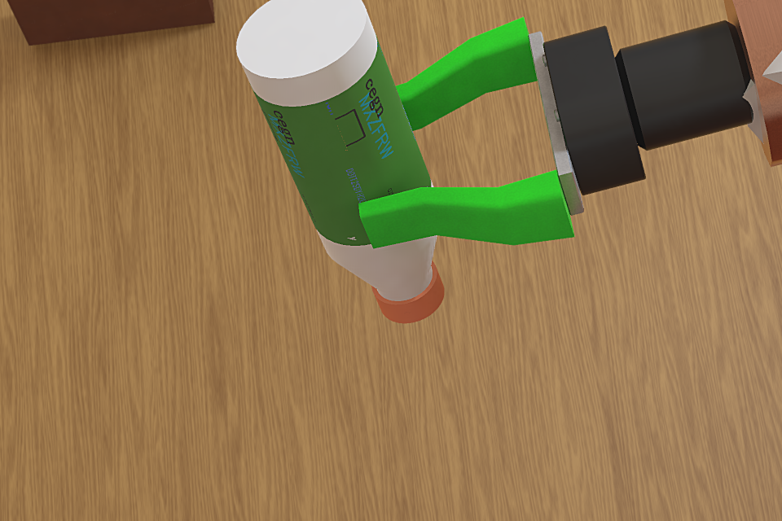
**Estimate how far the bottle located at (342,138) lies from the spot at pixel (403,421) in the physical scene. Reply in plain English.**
Straight-line distance, the spot at pixel (403,421) to the bottle located at (342,138): 1.15 m.

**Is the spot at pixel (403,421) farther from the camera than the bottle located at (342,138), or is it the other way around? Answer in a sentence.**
Out of the spot at pixel (403,421) and the bottle located at (342,138), the one further from the camera is the spot at pixel (403,421).

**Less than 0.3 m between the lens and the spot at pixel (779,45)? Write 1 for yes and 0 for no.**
0

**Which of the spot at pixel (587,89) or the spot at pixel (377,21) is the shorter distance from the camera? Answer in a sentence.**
For the spot at pixel (587,89) versus the spot at pixel (377,21), closer to the camera is the spot at pixel (587,89).

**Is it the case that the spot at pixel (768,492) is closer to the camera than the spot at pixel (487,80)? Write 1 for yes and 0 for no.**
0

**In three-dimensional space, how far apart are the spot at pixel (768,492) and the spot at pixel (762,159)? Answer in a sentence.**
A straight line from the spot at pixel (768,492) to the spot at pixel (762,159) would be 0.35 m long.

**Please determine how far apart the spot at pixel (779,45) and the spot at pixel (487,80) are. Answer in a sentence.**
Going straight from the spot at pixel (779,45) to the spot at pixel (487,80) covers 0.14 m.

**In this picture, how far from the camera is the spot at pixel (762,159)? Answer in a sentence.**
The photo places the spot at pixel (762,159) at a depth of 1.97 m.

